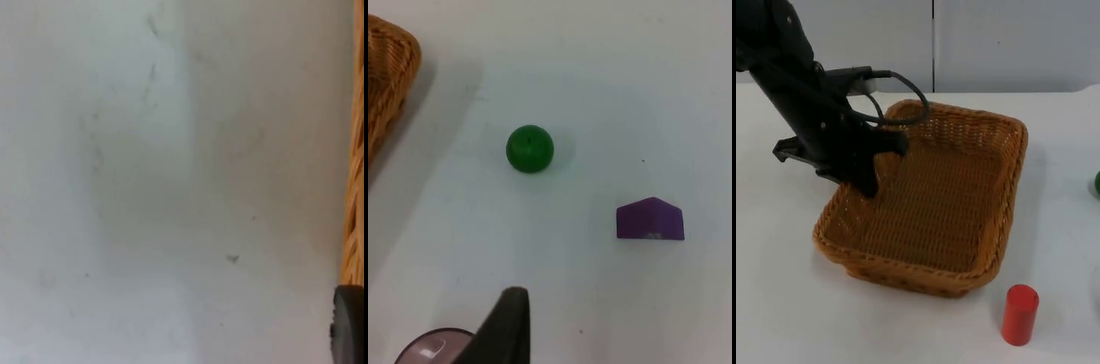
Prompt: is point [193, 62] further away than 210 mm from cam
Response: No

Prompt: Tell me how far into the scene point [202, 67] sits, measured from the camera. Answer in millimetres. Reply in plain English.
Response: Along the camera's viewing axis, point [202, 67] is 144 mm out.

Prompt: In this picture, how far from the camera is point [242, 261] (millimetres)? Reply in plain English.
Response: Point [242, 261] appears at a camera distance of 154 mm.

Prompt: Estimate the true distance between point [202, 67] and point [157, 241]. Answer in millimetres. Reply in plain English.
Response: The straight-line distance between point [202, 67] and point [157, 241] is 56 mm.

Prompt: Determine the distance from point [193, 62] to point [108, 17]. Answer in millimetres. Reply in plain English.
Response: A straight line from point [193, 62] to point [108, 17] would be 28 mm long.

